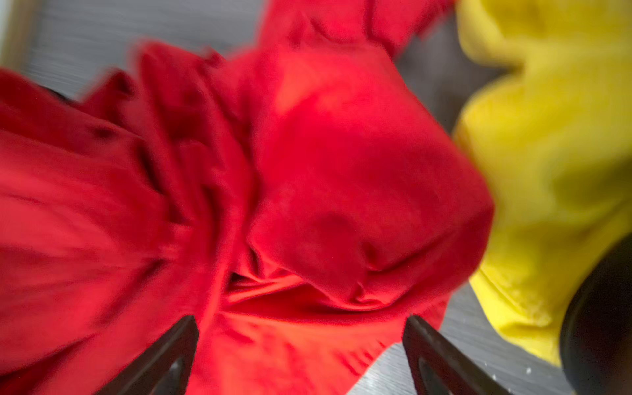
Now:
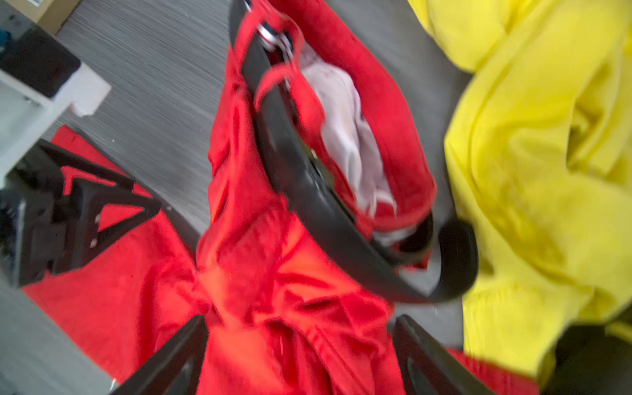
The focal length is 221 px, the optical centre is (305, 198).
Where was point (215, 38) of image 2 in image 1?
[148, 24]
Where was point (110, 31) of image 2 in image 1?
[48, 65]
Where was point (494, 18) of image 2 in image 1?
out of view
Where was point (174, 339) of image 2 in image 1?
on the gripper
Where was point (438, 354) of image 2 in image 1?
on the gripper
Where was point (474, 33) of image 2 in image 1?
out of view
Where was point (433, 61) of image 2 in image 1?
out of view
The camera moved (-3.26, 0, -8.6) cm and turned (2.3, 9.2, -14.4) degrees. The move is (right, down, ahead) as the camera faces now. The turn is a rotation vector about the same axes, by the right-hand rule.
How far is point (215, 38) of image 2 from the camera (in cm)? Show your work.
Match in image 1: (148, 24)
Lens distortion: small, but non-square pixels can throw off triangulation
Estimated depth ≈ 30.3 cm
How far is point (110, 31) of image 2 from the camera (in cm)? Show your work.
Match in image 1: (48, 65)
Lens distortion: small, but non-square pixels can throw off triangulation
Estimated depth ≈ 31.6 cm
